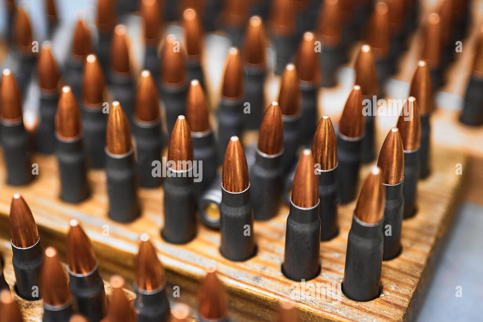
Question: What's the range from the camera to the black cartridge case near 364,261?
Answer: 323 millimetres.

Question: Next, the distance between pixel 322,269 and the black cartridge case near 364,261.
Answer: 22 millimetres.

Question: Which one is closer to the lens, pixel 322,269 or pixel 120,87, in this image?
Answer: Pixel 322,269.

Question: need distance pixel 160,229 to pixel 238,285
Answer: 39 millimetres.

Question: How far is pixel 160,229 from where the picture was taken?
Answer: 363 millimetres.

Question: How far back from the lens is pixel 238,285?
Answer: 338 millimetres.

